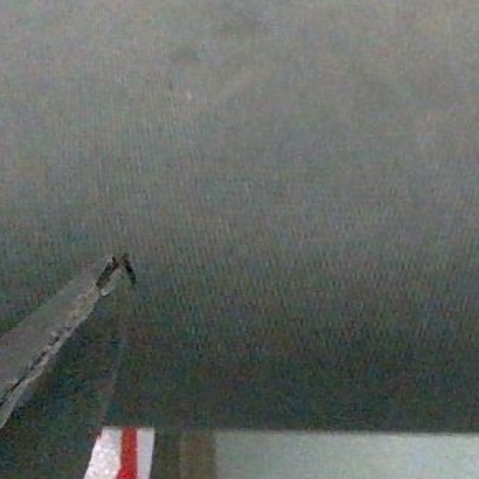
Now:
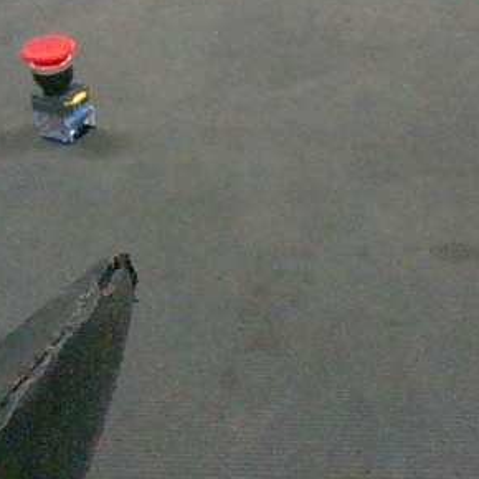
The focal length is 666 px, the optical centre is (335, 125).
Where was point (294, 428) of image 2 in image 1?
[274, 87]
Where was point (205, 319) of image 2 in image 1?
[158, 11]
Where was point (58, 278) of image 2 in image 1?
out of view
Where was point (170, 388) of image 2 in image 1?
[102, 58]
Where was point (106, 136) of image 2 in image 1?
out of view
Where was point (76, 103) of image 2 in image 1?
out of view
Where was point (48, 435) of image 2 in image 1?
on the gripper
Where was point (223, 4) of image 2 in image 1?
out of view
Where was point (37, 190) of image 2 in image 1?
out of view
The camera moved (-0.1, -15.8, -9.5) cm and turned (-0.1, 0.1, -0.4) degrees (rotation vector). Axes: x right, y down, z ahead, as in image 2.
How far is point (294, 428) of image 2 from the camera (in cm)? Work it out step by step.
Match in image 1: (274, 87)
Lens distortion: small
Without the rotation = (274, 87) rotated by (0.1, -0.1, 0.4) degrees = (273, 85)
Shift in y = 85 − 428 = -343 px
Pixels from centre = 85 − 125 = -40 px
Depth = (focal length × move down − pixels from centre × move ahead) / shift = (666 × (-15.8) − (-40) × (-9.5)) / (-343) = (-10522.8 − 380) / (-343) = -10902.8 / (-343) = 31.8 cm
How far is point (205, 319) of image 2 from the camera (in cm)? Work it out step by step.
Match in image 1: (158, 11)
Lens distortion: small
Without the rotation = (158, 11) rotated by (0.1, -0.1, 0.4) degrees = (158, 9)
Shift in y = 9 − 319 = -310 px
Pixels from centre = 9 − 125 = -116 px
Depth = (focal length × move down − pixels from centre × move ahead) / shift = (666 × (-15.8) − (-116) × (-9.5)) / (-310) = (-10522.8 − 1102) / (-310) = -11624.8 / (-310) = 37.5 cm
